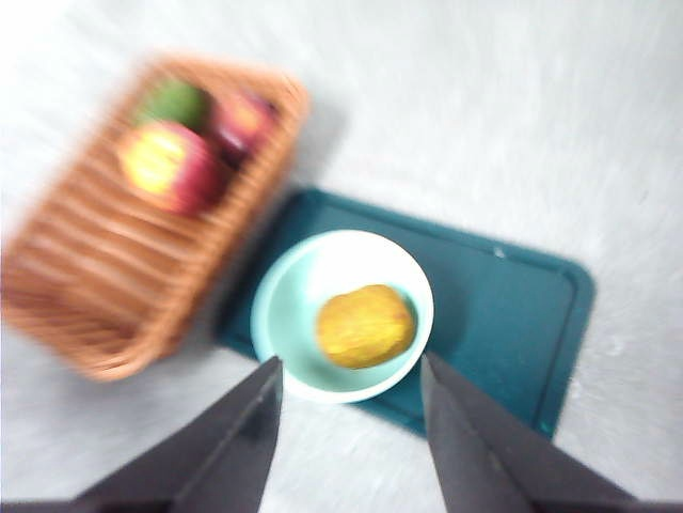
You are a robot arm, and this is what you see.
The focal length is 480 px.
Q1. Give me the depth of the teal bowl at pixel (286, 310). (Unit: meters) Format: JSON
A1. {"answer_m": 0.357}

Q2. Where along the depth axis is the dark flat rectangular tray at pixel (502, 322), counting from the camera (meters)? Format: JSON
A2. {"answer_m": 0.358}

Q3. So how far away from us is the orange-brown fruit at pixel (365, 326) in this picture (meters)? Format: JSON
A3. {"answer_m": 0.329}

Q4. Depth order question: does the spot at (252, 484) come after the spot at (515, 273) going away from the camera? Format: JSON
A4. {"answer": false}

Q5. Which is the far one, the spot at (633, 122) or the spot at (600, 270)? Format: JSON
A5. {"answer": "spot at (633, 122)"}

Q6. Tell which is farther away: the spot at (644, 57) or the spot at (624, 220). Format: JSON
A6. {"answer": "spot at (644, 57)"}

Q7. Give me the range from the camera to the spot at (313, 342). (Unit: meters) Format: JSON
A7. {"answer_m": 0.369}

